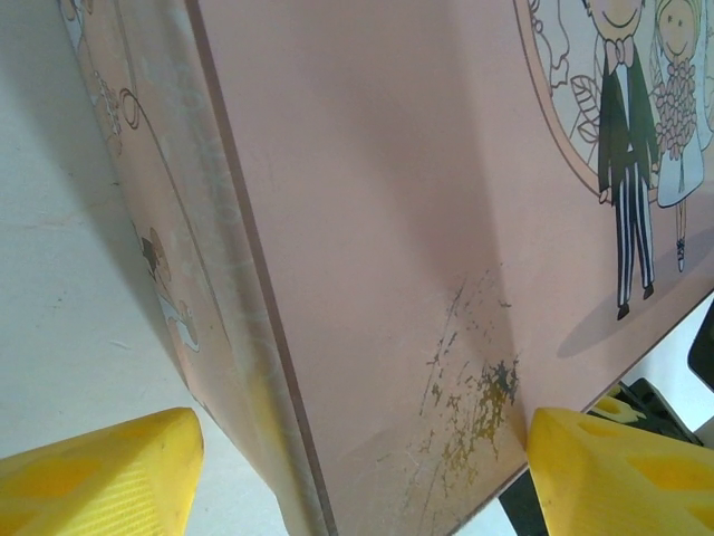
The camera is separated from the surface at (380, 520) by 3.1 in.
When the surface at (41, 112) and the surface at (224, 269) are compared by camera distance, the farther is the surface at (41, 112).
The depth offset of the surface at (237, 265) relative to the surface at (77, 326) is -2.2 in.
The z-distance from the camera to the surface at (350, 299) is 2.7 in.
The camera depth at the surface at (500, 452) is 3.8 in.
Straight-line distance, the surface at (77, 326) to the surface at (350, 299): 3.5 in.
